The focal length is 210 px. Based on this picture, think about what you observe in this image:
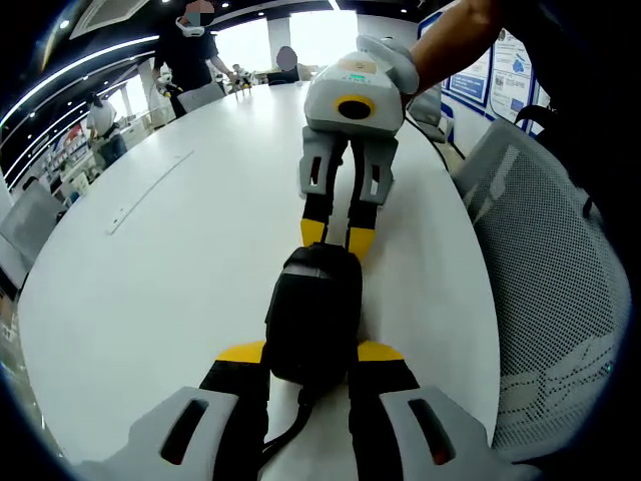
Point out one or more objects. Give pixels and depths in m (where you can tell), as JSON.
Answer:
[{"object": "case", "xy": [312, 306], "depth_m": 0.090}, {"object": "grey mesh chair", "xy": [561, 302]}]

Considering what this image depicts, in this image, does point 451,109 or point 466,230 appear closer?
point 466,230

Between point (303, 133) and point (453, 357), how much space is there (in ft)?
0.81

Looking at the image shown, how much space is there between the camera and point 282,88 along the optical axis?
1106 millimetres

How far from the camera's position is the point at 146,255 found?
0.23m

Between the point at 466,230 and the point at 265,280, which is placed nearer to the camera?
the point at 265,280

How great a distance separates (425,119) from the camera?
1.65 metres

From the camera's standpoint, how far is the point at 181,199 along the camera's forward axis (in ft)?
0.98

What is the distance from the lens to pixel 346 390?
0.432ft

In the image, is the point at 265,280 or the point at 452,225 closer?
the point at 265,280

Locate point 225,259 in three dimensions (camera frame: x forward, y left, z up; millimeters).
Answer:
(218, 100, -16)

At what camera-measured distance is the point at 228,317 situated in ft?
0.57

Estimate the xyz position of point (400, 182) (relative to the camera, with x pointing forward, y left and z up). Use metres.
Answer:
(0.306, -0.133, 0.097)

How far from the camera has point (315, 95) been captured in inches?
4.51

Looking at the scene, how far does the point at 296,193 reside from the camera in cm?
28.9

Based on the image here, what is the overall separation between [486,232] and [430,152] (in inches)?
9.27

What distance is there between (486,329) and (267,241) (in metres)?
0.26

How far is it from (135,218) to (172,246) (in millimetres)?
154
